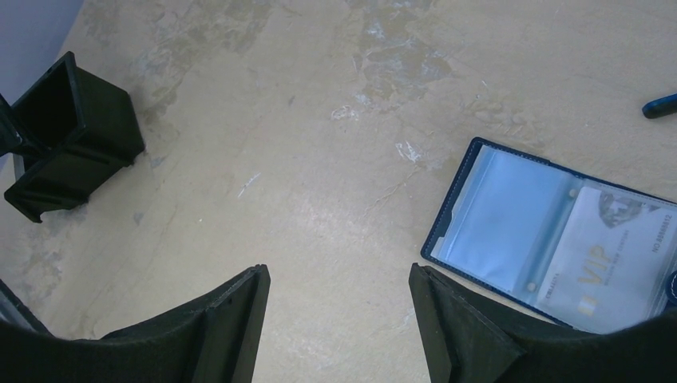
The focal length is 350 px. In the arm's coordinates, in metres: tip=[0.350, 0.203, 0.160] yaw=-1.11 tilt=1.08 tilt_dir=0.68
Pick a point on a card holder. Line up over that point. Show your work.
Card holder: at (560, 238)
Where the gripper would land: (411, 266)
Gap right in the image ≈ 0.106 m
Gap up in the image ≈ 0.016 m
Image right, in the arm's axes = (cos(yaw), sin(yaw)) = (cos(-1.11), sin(-1.11)) = (0.445, -0.896)
Image up, in the arm's axes = (-sin(yaw), cos(yaw)) = (0.896, 0.445)
Move = gap right × image right + gap up × image up = 0.106 × (0.445, -0.896) + 0.016 × (0.896, 0.445) = (0.062, -0.088) m
Target = tip + move = (0.350, 0.203) + (0.062, -0.088) = (0.412, 0.115) m
Distance to move = √(0.062² + (-0.088)²) = 0.108 m
Lined up to begin with (within 0.02 m)? 0.108 ≥ 0.02, so no
